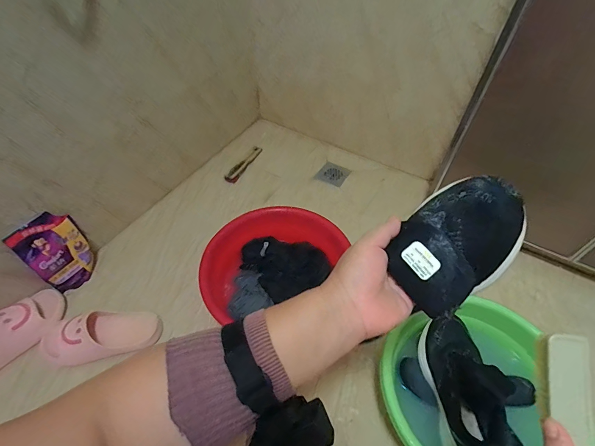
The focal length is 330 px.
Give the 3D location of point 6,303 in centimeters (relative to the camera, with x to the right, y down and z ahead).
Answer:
(-68.0, 18.8, 78.0)

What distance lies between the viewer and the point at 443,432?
62.7 centimetres

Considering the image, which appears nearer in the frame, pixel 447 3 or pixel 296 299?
pixel 296 299

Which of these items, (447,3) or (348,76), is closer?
(447,3)

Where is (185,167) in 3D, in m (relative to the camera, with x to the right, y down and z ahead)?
(-0.391, -0.194, 1.169)

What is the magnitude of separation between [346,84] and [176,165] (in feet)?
2.04

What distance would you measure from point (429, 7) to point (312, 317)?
0.88 m

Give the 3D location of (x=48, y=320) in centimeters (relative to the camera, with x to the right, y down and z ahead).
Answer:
(-57.9, 22.7, 77.7)

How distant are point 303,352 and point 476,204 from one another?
21.5cm

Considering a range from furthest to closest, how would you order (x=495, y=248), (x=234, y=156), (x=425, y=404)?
(x=234, y=156) > (x=425, y=404) > (x=495, y=248)

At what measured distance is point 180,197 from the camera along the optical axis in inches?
42.82

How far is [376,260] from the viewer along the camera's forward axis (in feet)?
1.00

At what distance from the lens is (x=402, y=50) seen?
0.92 m

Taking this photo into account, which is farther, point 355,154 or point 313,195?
point 355,154

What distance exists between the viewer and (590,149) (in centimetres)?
71.9

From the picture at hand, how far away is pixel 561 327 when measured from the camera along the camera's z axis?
2.594 ft

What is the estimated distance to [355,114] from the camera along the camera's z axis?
1.11 m

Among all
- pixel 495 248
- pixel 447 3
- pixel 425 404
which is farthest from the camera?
pixel 447 3

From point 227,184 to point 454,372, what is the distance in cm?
83.5

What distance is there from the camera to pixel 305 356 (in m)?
0.28

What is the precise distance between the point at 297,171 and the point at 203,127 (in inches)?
14.07

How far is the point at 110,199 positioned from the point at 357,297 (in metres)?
0.97

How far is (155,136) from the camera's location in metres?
1.00
